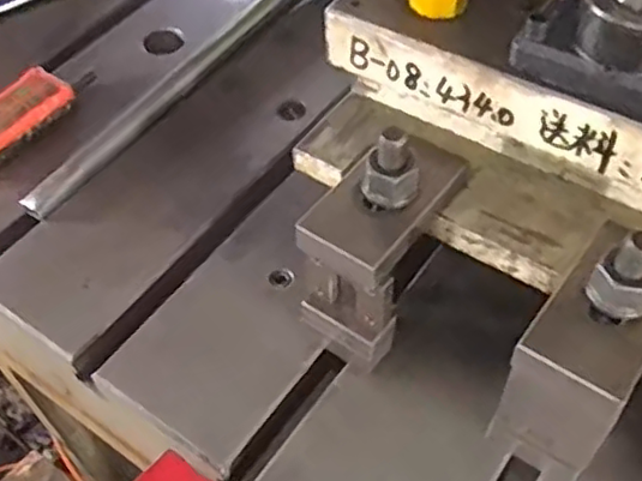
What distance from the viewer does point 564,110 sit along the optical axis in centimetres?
58.6

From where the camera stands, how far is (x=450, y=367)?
2.262 feet

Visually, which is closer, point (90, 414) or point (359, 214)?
point (359, 214)

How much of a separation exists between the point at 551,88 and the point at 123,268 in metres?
0.485

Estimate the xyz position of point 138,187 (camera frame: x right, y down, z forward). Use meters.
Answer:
(-0.227, -0.065, 0.915)

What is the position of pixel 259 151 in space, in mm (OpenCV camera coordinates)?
(-76, -109, 917)

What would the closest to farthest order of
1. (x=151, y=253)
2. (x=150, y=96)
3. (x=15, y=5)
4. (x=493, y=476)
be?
(x=493, y=476), (x=151, y=253), (x=150, y=96), (x=15, y=5)

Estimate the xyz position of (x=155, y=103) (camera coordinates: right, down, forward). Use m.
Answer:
(-0.219, -0.180, 0.975)

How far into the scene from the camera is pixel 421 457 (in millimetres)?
657

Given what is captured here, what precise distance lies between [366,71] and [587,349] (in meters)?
0.313

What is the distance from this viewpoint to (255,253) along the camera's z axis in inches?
32.21

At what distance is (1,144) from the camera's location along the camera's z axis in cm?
91.2

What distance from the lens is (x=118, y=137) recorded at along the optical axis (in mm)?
944

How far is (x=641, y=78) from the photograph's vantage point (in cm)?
54.9

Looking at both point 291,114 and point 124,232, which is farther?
point 291,114

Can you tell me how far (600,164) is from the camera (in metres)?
0.597

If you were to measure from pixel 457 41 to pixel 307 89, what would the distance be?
30.6 cm

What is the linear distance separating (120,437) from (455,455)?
52.9 centimetres

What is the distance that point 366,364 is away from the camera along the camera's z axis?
2.270 ft

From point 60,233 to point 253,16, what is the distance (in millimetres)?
434

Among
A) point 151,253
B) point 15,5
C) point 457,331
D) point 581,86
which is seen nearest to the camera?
point 581,86

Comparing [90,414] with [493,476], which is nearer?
[493,476]

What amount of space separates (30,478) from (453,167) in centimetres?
125.5
